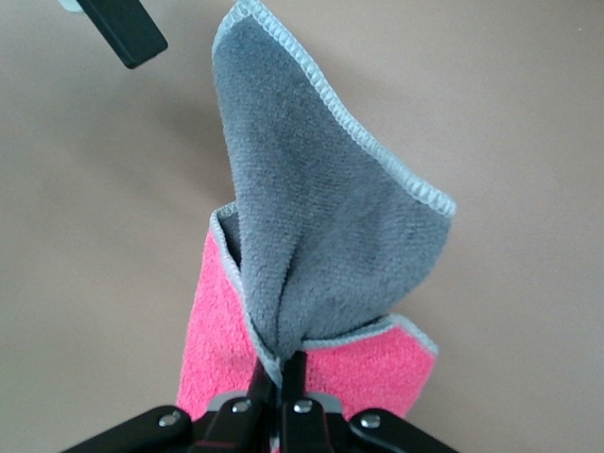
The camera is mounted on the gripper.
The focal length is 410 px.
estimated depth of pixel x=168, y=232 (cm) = 46.3
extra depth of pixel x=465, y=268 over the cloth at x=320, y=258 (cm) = 25.6
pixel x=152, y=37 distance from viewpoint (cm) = 29.4
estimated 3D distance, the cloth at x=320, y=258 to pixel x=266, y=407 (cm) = 5.4
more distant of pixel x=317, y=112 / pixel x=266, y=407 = pixel x=317, y=112
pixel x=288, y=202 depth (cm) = 15.3
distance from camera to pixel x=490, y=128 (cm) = 41.0
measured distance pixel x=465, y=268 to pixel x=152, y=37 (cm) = 34.4
